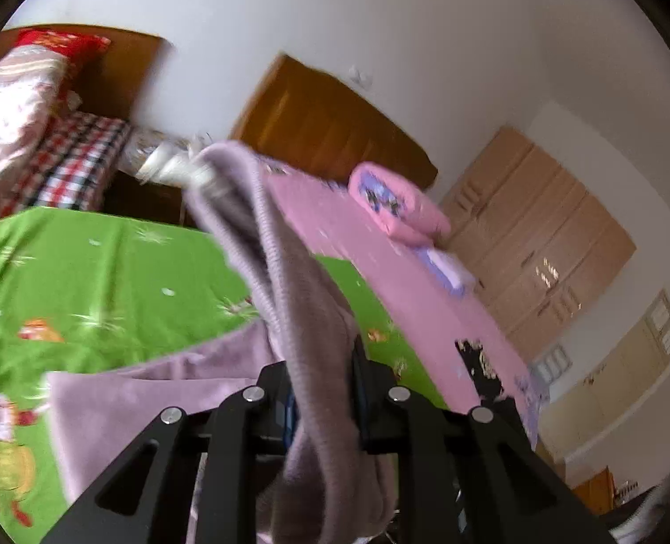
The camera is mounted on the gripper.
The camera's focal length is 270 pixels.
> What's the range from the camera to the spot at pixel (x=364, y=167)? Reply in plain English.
Around 1.66 m.
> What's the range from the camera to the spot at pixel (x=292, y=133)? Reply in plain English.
Around 1.35 m.
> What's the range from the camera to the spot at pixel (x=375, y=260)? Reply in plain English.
Around 1.16 m.
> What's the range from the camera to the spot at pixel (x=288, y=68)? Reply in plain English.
Around 1.10 m.
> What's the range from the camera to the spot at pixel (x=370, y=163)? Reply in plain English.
Around 1.67 m.
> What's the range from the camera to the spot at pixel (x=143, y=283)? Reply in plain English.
Around 0.31 m.
